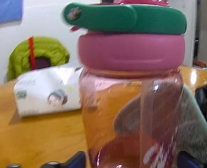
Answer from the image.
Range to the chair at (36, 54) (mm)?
1337 millimetres
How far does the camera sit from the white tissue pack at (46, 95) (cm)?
32.1 centimetres
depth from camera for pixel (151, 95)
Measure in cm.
9.2 centimetres
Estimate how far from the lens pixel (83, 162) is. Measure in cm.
11.9 centimetres
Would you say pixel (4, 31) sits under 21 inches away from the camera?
nope
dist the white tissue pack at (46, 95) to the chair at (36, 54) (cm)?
113.1 centimetres
